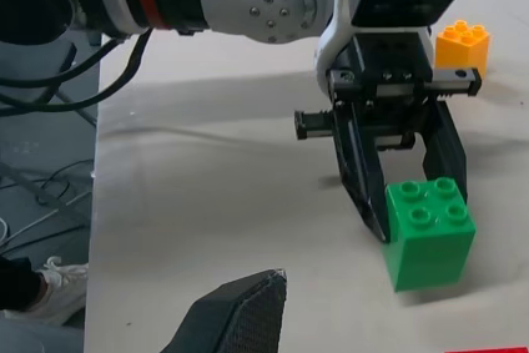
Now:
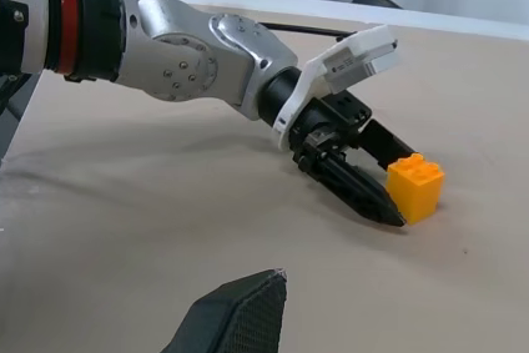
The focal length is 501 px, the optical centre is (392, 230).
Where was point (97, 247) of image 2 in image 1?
[197, 145]
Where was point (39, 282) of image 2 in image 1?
[159, 177]
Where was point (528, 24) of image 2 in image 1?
out of view
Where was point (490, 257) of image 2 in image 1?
out of view
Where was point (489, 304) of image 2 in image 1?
out of view
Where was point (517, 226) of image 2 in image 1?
out of view
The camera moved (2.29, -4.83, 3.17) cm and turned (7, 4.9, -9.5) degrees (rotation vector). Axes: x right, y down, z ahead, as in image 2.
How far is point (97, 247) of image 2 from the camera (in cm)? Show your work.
Match in image 1: (197, 145)
Lens distortion: small
Corrected for the turn = (197, 145) rotated by (-7, -4.9, 9.5) degrees = (162, 170)
Parallax in y = 170 - 247 = -77 px
Pixels from centre = 170 - 230 = -60 px
Depth = (focal length × move down - pixels from centre × move ahead) / parallax = (501 × (-4.83) - (-60) × 3.17) / (-77) = (-2419.83 - (-190.2)) / (-77) = -2229.63 / (-77) = 29.0 cm
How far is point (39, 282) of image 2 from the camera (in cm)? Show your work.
Match in image 1: (159, 177)
Lens distortion: small
Corrected for the turn = (159, 177) rotated by (-7, -4.9, 9.5) degrees = (115, 195)
Parallax in y = 195 - 282 = -87 px
Pixels from centre = 195 - 230 = -35 px
Depth = (focal length × move down - pixels from centre × move ahead) / parallax = (501 × (-4.83) - (-35) × 3.17) / (-87) = (-2419.83 - (-110.95)) / (-87) = -2308.88 / (-87) = 26.5 cm
